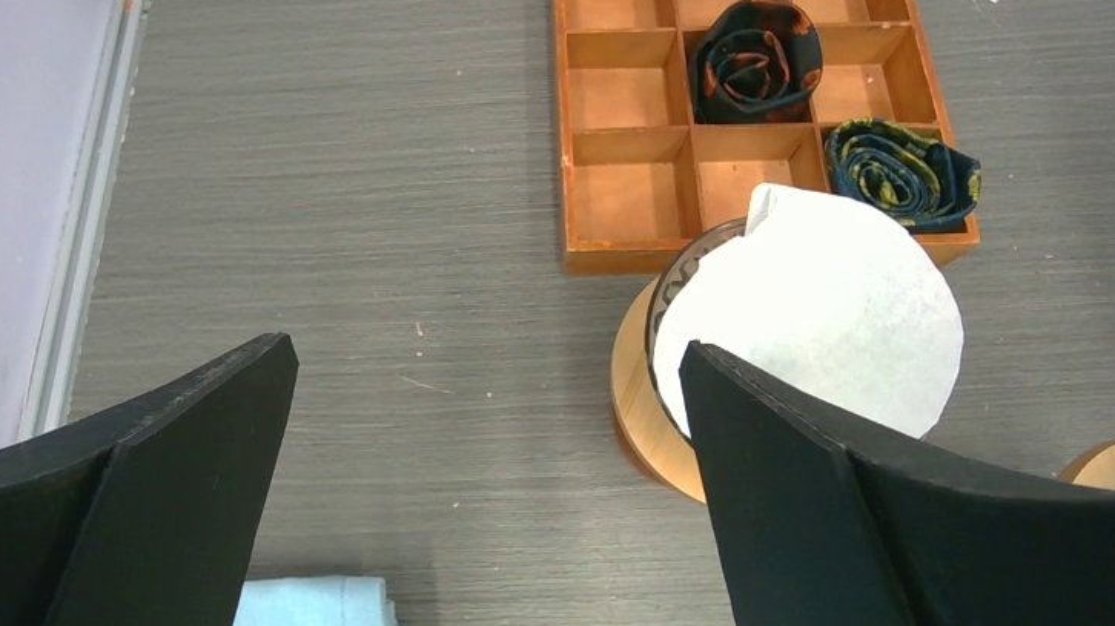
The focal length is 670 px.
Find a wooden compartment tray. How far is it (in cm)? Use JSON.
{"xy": [664, 172], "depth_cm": 48.8}
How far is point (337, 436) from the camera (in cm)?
43.9
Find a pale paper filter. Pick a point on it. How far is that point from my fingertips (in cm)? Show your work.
Where the fingertips would meet: at (483, 355), depth ≈ 14.9 cm
Pale paper filter: at (817, 295), depth ≈ 23.4 cm
Forward = object depth − fingertip depth = 23.4 − 14.9 = 8.5 cm
Right of the fingertips ≈ 11.7 cm
Down from the fingertips ≈ -1.1 cm
Distance = √(forward² + right² + down²) = √(8.5² + 11.7² + (-1.1)²) = 14.5 cm
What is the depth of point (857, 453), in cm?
8.1
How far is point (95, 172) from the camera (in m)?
0.54
